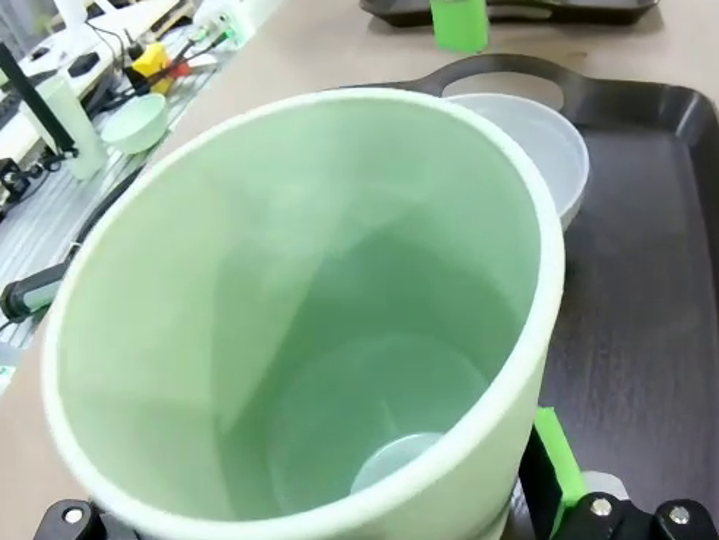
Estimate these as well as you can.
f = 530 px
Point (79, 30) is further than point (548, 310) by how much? 0.85 m
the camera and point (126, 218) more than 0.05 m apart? yes
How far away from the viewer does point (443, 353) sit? 0.15 m
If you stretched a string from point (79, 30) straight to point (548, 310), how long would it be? 1.16 m
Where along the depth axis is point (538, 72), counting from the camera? 0.32 m
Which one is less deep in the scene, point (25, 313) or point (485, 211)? point (485, 211)
